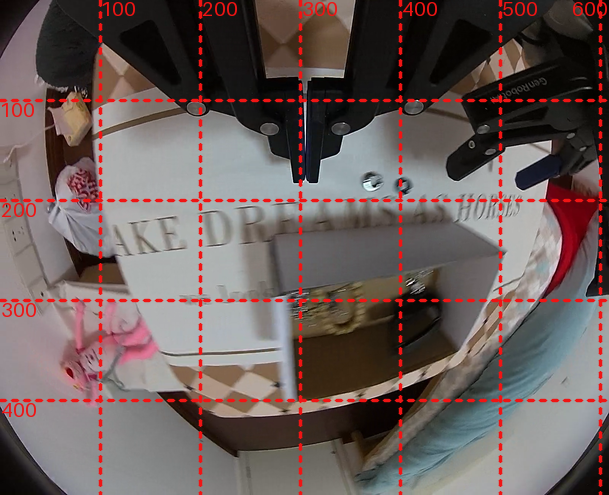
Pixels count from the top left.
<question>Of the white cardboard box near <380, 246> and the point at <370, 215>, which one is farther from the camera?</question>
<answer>point at <370, 215></answer>
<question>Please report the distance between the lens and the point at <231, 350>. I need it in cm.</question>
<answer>21.3</answer>
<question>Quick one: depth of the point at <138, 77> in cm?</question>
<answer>10.5</answer>
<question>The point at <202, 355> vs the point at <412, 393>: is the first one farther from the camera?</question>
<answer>Nope.</answer>
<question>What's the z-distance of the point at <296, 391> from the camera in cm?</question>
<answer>16.5</answer>
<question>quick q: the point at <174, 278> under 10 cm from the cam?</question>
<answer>Nope.</answer>
